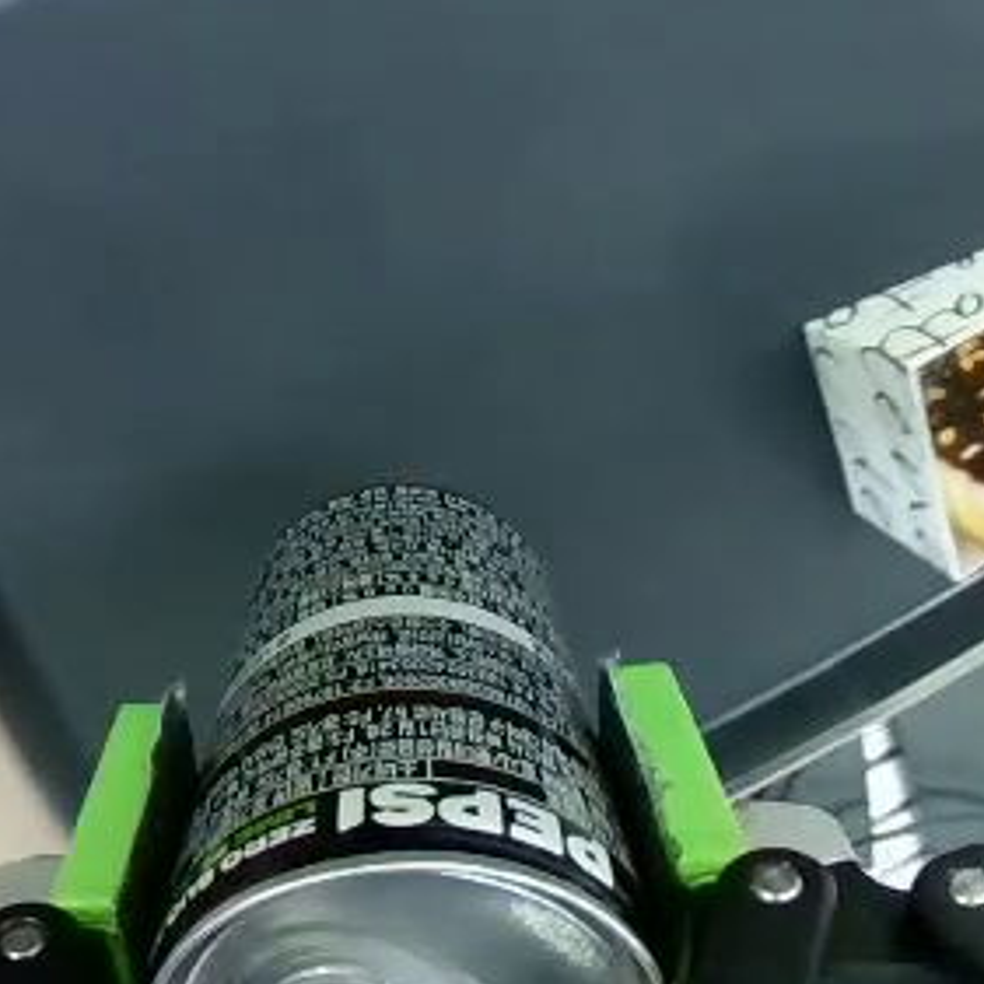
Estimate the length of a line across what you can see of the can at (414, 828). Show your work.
True size ≈ 4.0 cm
Opposite edges: (178, 856), (609, 806)
Size in the image = √((609 − 178)² + (856 − 806)²) = 434 px
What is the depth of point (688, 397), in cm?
29.8
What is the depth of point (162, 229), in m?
0.282
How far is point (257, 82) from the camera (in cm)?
27.8
